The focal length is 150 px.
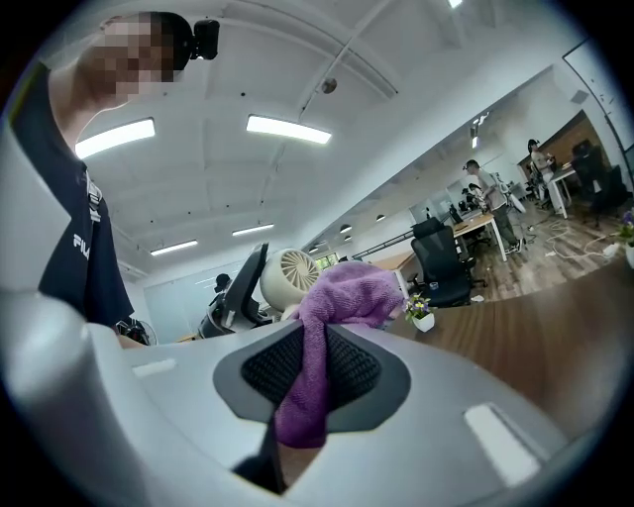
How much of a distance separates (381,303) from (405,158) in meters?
2.981

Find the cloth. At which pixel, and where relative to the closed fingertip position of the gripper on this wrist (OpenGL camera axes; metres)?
(348, 292), offset (0.031, 0.019, -0.004)

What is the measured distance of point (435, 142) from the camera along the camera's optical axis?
5.514 ft

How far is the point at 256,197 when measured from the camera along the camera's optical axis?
4.063 metres

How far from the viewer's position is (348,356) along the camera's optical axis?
7.5 cm

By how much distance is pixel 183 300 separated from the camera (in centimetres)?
344.2

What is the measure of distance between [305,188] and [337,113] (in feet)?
8.214

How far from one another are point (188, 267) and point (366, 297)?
18.251 feet

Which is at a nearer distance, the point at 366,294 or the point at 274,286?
the point at 366,294

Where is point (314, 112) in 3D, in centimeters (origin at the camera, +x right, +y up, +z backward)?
(-4.5, 239.7, -212.2)

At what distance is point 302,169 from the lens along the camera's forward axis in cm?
377.6

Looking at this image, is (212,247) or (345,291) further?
(212,247)

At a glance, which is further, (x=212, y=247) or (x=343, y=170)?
(x=212, y=247)

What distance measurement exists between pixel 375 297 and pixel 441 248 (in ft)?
6.066

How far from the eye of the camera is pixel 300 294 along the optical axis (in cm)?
14.9

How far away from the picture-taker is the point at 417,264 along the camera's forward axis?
230.8 cm

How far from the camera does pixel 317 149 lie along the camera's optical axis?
3.221 meters

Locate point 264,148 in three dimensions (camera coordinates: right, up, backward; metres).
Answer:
(-1.079, 2.065, -2.684)
